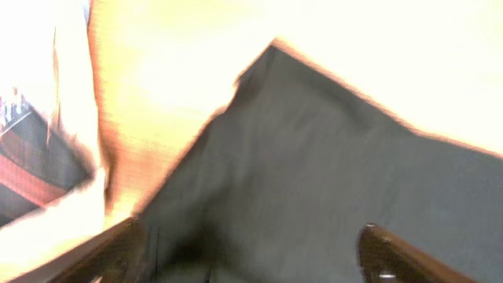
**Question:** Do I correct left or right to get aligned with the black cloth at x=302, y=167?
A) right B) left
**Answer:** A)

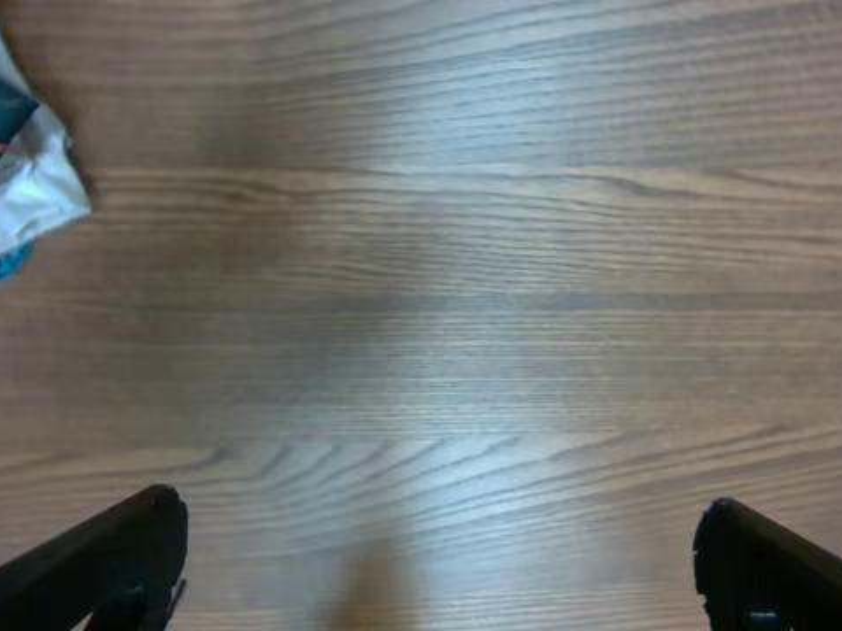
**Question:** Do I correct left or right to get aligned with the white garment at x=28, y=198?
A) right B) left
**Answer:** B)

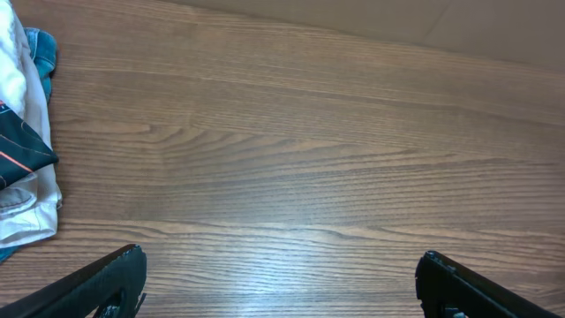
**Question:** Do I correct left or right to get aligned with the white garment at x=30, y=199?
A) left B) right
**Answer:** A)

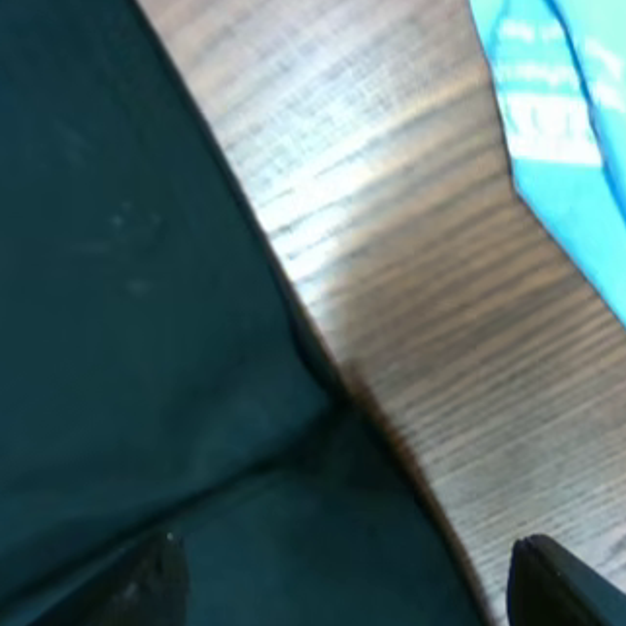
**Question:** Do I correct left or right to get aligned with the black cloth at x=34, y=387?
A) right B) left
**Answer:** B)

